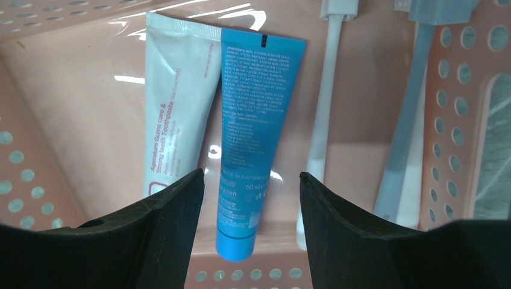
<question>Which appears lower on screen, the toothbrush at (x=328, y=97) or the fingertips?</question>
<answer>the fingertips</answer>
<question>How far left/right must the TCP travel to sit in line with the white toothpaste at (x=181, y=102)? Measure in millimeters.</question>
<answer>41 millimeters to the left</answer>
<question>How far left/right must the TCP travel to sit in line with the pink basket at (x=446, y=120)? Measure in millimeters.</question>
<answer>98 millimeters to the right</answer>
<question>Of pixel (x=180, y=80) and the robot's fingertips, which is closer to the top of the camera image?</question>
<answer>pixel (x=180, y=80)</answer>
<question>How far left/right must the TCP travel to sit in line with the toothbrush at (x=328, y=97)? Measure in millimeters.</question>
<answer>46 millimeters to the right</answer>
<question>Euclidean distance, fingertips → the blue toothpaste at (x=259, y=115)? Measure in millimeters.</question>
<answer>35 millimeters</answer>
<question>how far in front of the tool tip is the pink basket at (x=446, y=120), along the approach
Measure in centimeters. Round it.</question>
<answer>1 centimeter</answer>
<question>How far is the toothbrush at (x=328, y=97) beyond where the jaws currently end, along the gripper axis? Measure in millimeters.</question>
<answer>37 millimeters</answer>
